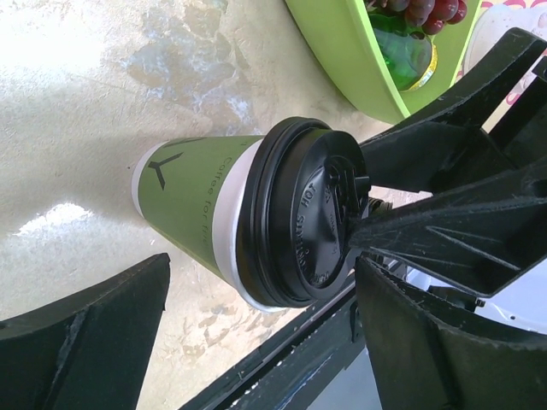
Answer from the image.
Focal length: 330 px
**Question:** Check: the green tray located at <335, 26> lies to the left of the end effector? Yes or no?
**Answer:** no

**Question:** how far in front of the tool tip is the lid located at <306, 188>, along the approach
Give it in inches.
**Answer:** 0.4 inches

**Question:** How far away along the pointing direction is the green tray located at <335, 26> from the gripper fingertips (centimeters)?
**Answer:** 18.2 centimeters

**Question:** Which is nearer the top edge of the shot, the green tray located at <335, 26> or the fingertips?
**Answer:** the green tray located at <335, 26>

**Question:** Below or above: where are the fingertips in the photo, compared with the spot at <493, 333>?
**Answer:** above

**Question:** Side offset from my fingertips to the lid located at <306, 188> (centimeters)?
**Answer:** 1.9 centimeters to the right

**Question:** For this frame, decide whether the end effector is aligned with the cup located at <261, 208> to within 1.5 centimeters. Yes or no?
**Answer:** no

